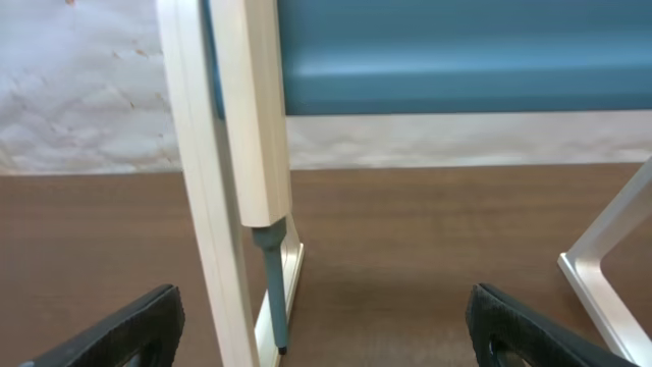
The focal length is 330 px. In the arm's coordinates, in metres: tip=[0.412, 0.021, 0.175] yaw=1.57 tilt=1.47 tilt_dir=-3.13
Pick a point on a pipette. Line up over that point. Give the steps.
Pipette: at (263, 153)
Where the gripper would land: below the image
Gap right in the image: about -0.025 m
Gap up in the image: about 0.056 m
Image right, in the arm's axes = (cos(yaw), sin(yaw)) = (cos(1.57), sin(1.57)) = (0.001, 1.000)
Image up, in the arm's axes = (-sin(yaw), cos(yaw)) = (-1.000, 0.001)
Move = gap right * image right + gap up * image up = -0.025 * (0.001, 1.000) + 0.056 * (-1.000, 0.001) = (-0.056, -0.025) m
New position = tip + move = (0.412, 0.021) + (-0.056, -0.025) = (0.356, -0.004) m
Distance to move = sqrt((-0.056)^2 + (-0.025)^2) = 0.061 m
Lined up before the move (within 0.02 m)? 0.061 >= 0.02, so no
